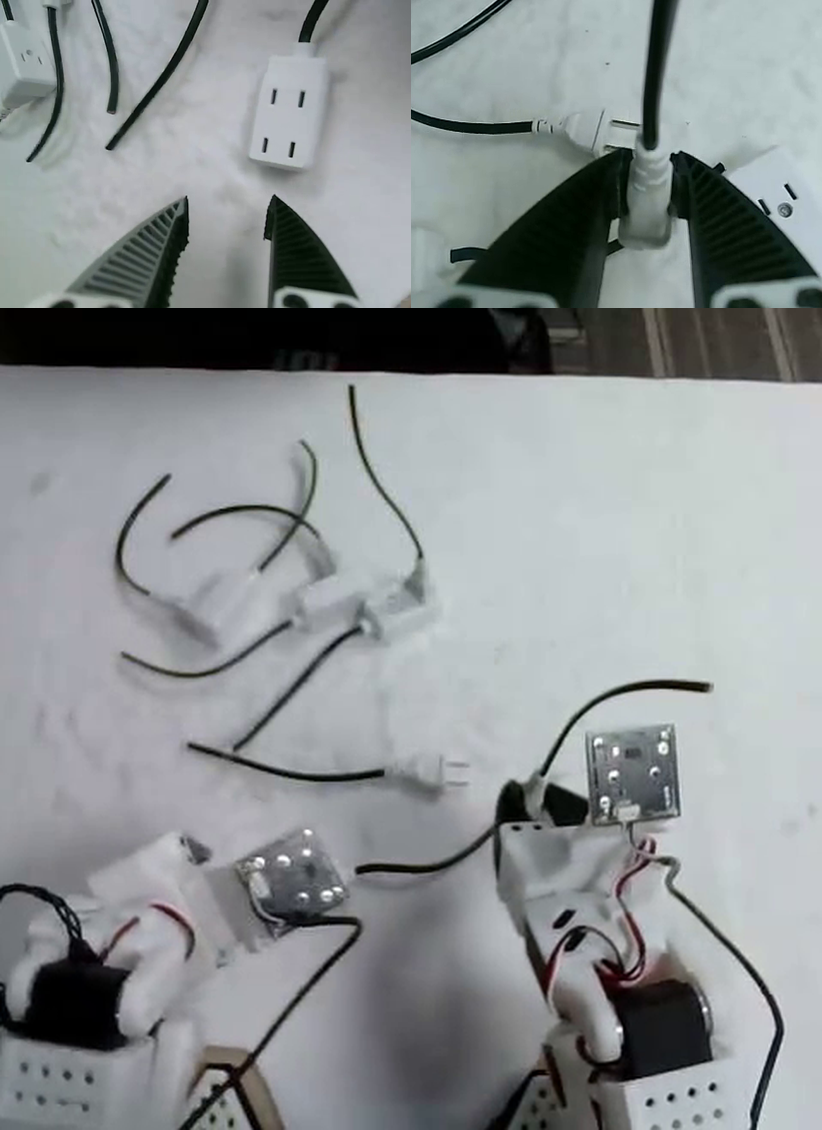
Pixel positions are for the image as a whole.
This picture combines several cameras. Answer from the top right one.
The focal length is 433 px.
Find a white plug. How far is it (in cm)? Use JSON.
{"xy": [646, 199], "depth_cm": 12.6}
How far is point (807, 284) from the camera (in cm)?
8.2
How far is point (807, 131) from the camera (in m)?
0.20
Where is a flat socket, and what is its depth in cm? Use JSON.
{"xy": [788, 209], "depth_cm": 16.8}
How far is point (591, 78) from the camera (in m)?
0.23
